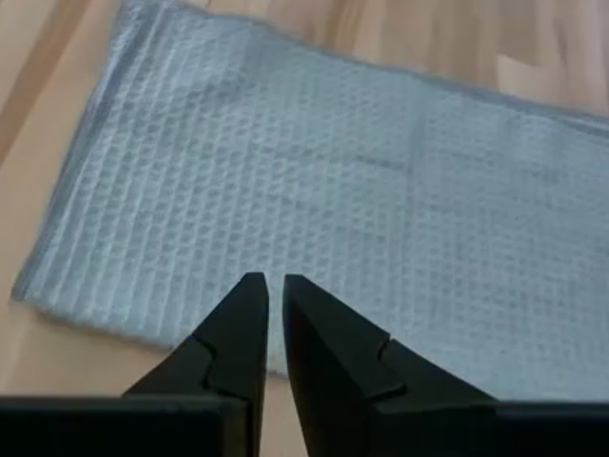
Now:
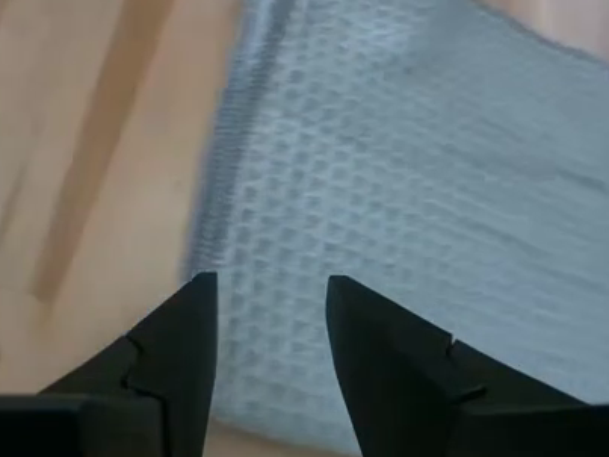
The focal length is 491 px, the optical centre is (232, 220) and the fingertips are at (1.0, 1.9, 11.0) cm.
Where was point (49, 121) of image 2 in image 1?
out of view
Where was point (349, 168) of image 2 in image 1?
[166, 162]
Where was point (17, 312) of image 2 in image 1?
out of view
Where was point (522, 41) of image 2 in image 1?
[335, 65]
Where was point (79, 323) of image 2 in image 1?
out of view
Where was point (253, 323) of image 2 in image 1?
[77, 256]
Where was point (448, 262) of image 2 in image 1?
[242, 221]
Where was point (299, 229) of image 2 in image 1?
[122, 201]
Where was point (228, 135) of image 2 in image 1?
[78, 146]
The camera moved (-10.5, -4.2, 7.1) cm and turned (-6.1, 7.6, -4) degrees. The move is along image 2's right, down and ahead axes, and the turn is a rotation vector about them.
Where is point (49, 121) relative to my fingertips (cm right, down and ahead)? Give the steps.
Same point in image 1: out of view, so can't triangulate
Estimated depth: about 13.9 cm
Right of the camera = (x - centre x) * depth / focal length = (49 - 232) * 13.9 / 491 = -5.2 cm
Down from the camera = (y - centre y) * depth / focal length = (121 - 220) * 13.9 / 491 = -2.8 cm
From the fingertips = (right, down, depth) - fingertips = (-5.2, -2.8, 13.9) - (1.0, 1.9, 11.0) = (-6.2, -4.7, 2.9) cm
Would the fingertips close on that exact spot? no
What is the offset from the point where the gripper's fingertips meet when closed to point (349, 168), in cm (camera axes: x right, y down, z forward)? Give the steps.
Same point in image 1: (166, 162)
Lens distortion: small
Without the rotation = (166, 162) rotated by (6.1, -7.6, 4) degrees = (102, 99)
Shift in x = 102 - 349 = -247 px
Pixels from centre = 102 - 232 = -130 px
Depth = (focal length * move right - pixels from centre * move ahead) / shift = (491 * (-10.5) - (-130) * 7.1) / (-247) = (-5155.5 - (-923)) / (-247) = -4232.5 / (-247) = 17.1 cm
Right of the camera = (x - centre x) * depth / focal length = (349 - 232) * 17.1 / 491 = 4.1 cm
Down from the camera = (y - centre y) * depth / focal length = (168 - 220) * 17.1 / 491 = -1.8 cm
From the fingertips = (right, down, depth) - fingertips = (4.1, -1.8, 17.1) - (1.0, 1.9, 11.0) = (3.1, -3.7, 6.1) cm
Would the fingertips close on that exact spot? no
